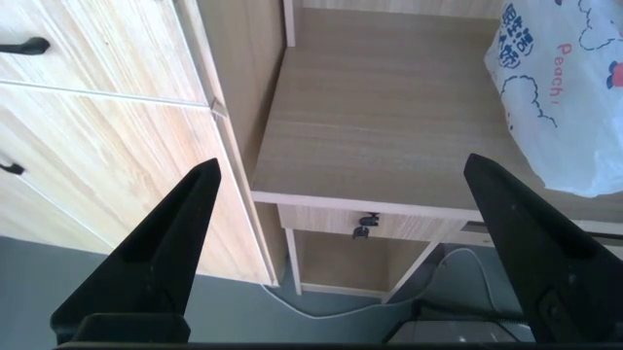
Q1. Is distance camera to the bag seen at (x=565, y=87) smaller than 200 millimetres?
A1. no

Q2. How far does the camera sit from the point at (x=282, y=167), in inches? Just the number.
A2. 18.1

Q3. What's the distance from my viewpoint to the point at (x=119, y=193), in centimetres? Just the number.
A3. 60.5

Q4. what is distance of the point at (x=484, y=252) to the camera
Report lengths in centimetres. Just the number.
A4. 113.7

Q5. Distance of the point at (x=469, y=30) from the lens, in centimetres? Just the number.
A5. 65.8

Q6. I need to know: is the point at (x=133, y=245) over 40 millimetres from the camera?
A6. yes

